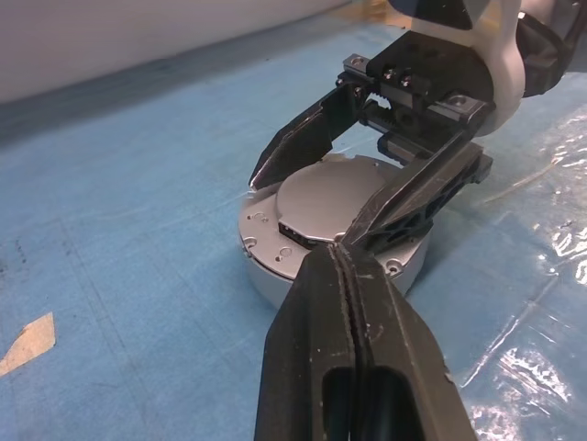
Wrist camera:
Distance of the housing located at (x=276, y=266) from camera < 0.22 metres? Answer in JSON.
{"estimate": true}
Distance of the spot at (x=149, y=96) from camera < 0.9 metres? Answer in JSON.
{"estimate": true}
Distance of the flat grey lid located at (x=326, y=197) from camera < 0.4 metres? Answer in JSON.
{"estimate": true}
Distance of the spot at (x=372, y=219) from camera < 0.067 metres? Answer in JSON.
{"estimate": false}
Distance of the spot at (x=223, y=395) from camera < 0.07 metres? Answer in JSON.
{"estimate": false}
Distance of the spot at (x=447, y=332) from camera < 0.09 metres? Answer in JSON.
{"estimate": false}
